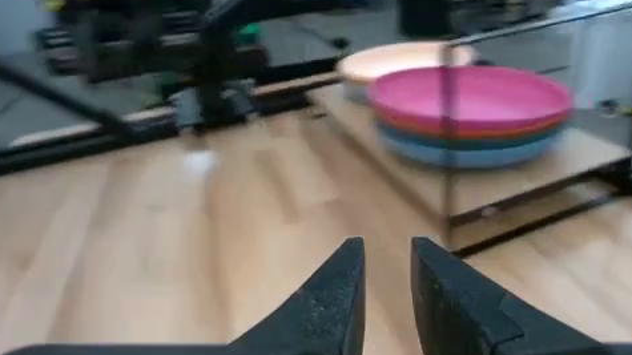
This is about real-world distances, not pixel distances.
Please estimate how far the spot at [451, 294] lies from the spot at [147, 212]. 476mm
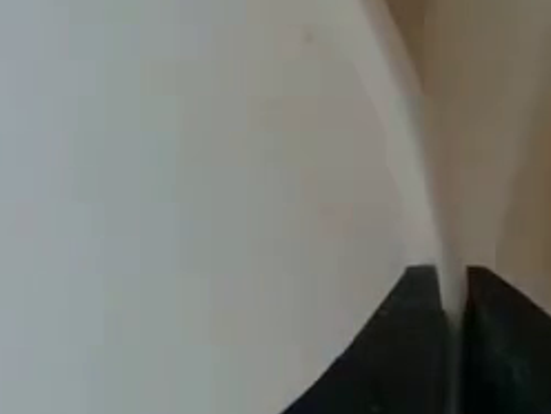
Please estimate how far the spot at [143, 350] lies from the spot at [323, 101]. 74mm
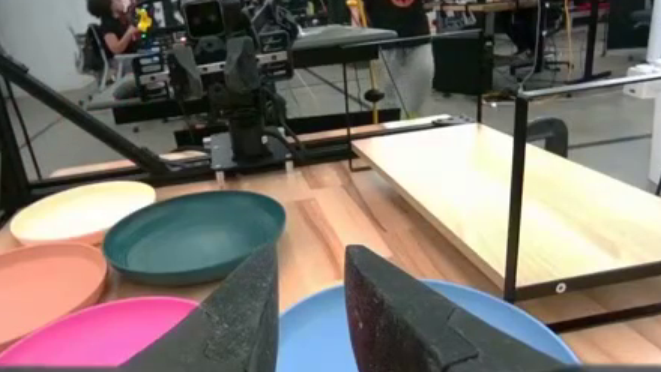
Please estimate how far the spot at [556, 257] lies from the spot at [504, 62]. 4388mm
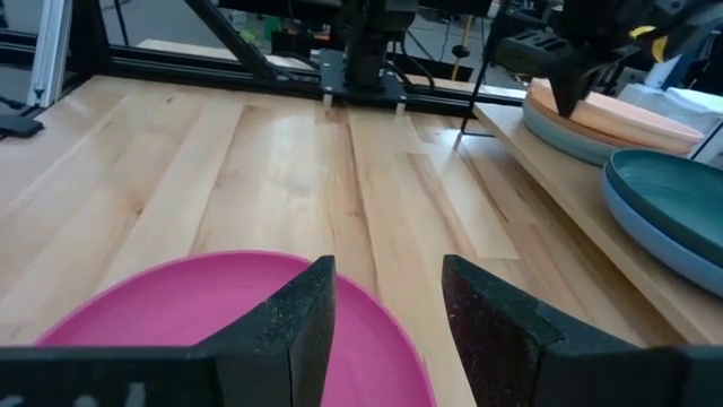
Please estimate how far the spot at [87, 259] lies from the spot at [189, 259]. 71mm
